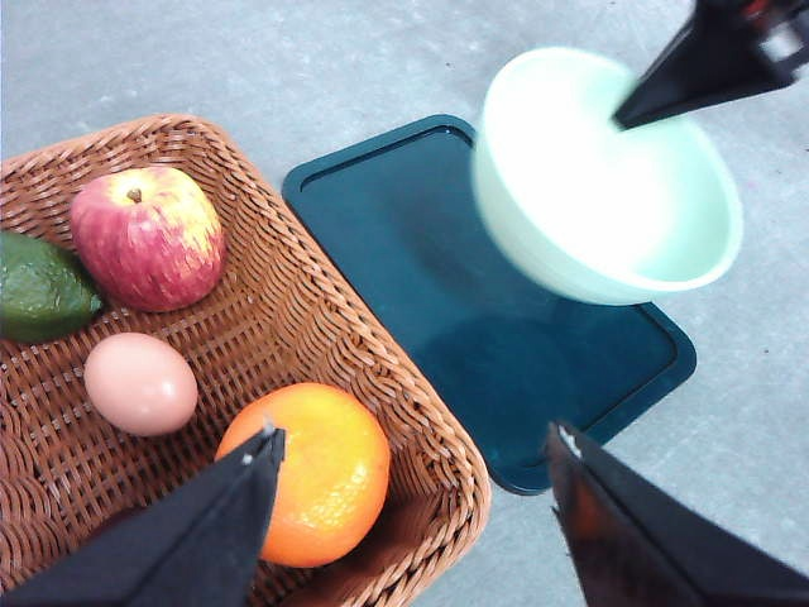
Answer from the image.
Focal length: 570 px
Taking the top-left corner as the origin, which would have the minimum y pixel coordinate, the dark green fruit seen at column 46, row 288 or the egg seen at column 140, row 383? The dark green fruit
If you ran np.fliplr on the photo, which side would the apple seen at column 148, row 237 appear on, left or right? Right
